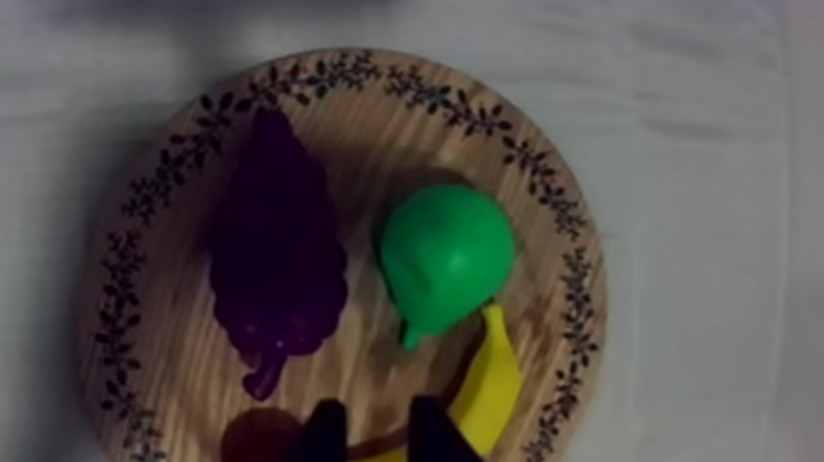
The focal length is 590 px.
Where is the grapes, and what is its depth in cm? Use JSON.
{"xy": [279, 252], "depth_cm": 24.8}
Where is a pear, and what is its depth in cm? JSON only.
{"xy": [443, 255], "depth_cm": 26.2}
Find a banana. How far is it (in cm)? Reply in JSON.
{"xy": [481, 396], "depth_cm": 31.4}
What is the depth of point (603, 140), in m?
0.35
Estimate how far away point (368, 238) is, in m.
0.31
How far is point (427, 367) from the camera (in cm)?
32.5
